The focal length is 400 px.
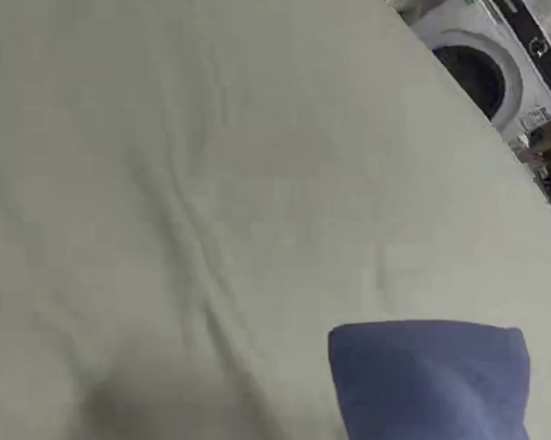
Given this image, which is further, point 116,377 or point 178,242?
point 178,242

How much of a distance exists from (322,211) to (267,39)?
7.20 inches

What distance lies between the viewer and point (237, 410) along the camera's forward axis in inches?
7.02

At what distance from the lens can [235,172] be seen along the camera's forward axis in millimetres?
257

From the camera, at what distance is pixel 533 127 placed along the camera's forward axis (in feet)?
4.122

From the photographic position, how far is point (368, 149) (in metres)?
0.387

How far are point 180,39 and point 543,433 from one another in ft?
1.770

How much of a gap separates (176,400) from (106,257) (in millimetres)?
71

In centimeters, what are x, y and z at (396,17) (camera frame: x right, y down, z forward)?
(22.2, -45.7, 81.0)

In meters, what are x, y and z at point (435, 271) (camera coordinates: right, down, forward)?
(0.151, 0.048, 0.359)

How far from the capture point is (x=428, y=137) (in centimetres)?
52.9

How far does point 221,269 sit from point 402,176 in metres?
0.258

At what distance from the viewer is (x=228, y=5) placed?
34.6cm

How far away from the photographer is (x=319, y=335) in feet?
0.763

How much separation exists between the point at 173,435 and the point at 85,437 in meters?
0.039

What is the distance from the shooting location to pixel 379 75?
1.693 feet

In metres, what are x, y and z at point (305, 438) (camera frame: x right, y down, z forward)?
(0.010, 0.112, 0.189)

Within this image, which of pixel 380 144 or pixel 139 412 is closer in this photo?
pixel 139 412

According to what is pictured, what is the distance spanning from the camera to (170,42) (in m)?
0.273

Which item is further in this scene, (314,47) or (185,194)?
(314,47)

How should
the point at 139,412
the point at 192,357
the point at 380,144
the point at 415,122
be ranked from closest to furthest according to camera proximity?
the point at 139,412 < the point at 192,357 < the point at 380,144 < the point at 415,122

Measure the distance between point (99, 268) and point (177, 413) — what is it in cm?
7.2

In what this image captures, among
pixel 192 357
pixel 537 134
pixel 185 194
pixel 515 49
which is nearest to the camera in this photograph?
pixel 192 357
